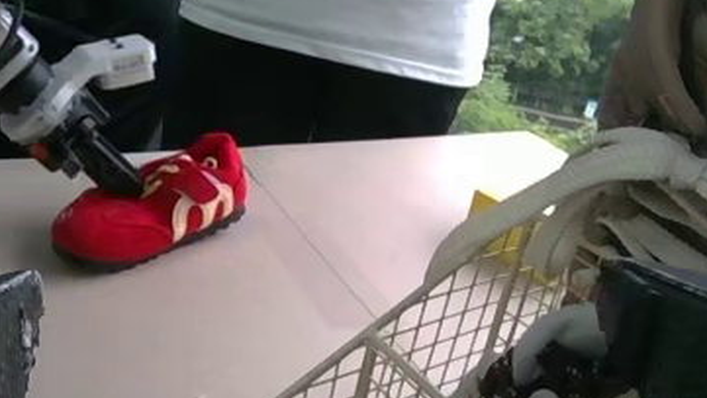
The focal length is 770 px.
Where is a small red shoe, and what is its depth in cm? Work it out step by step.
Position in the image: (192, 197)
Edge pixels: (61, 254), (243, 168)
Apparent span = √((243 − 61)² + (254 − 168)²) = 201 px
True span ≈ 15.0 cm
Distance from the camera = focal length × true span ÷ apparent span = 770 × 15.0 ÷ 201 = 57.5 cm
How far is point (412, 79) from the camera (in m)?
0.883
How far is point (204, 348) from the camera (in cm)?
47.0
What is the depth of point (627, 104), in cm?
22.7
